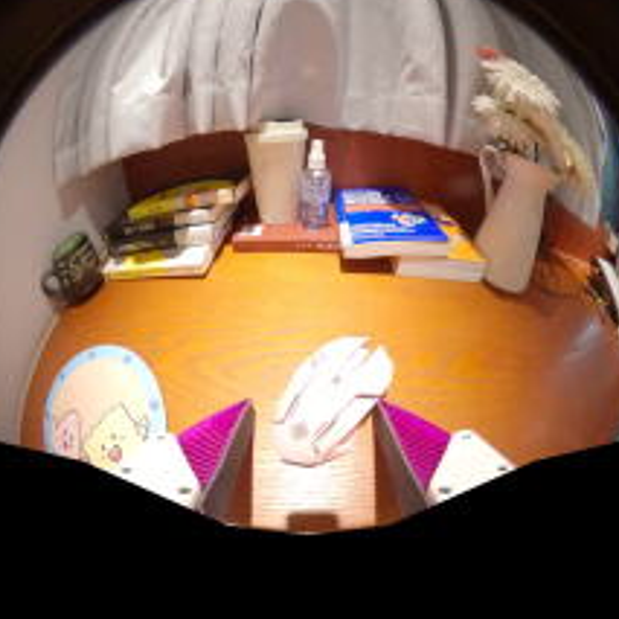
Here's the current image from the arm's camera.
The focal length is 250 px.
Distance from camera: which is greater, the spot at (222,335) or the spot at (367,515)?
The spot at (222,335) is further away.
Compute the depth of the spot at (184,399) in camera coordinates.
About 205 millimeters from the camera.
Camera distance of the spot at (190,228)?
320 millimeters, roughly.
